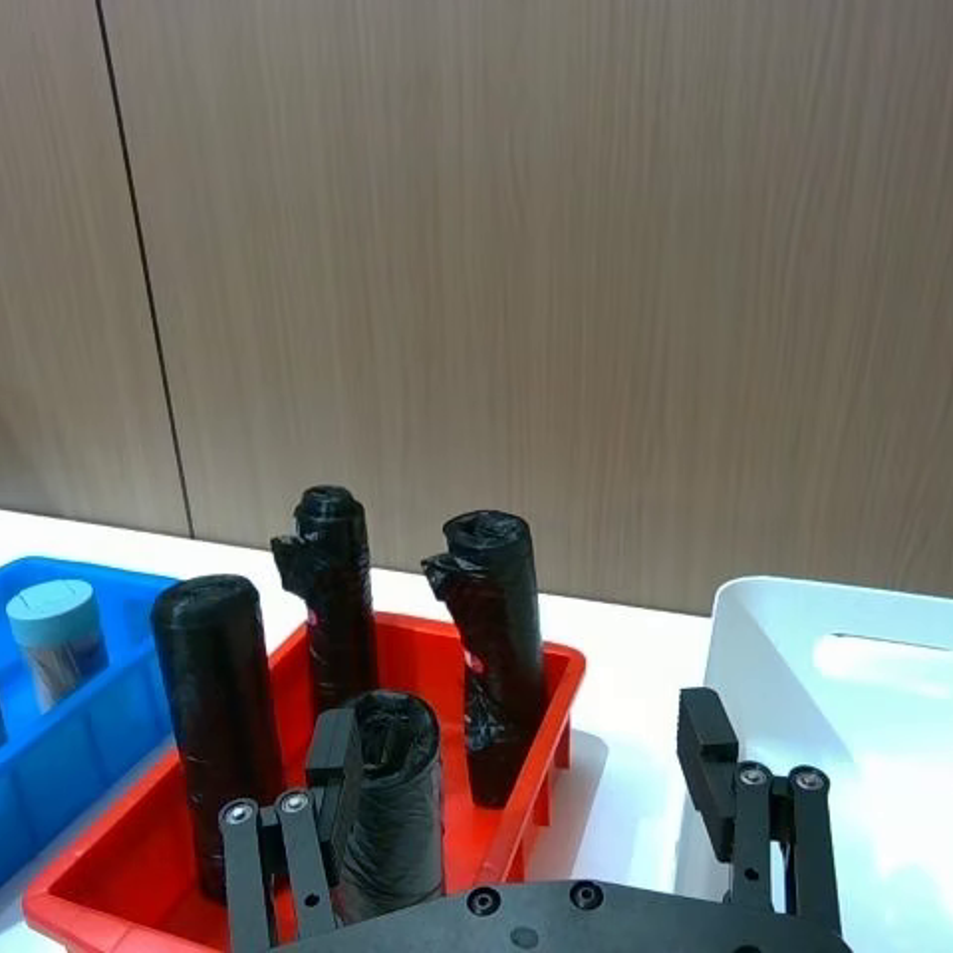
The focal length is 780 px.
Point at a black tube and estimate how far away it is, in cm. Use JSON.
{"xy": [207, 620], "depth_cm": 32.5}
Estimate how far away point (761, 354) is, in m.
0.54
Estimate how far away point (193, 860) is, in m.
0.38
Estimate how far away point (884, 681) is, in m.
0.43
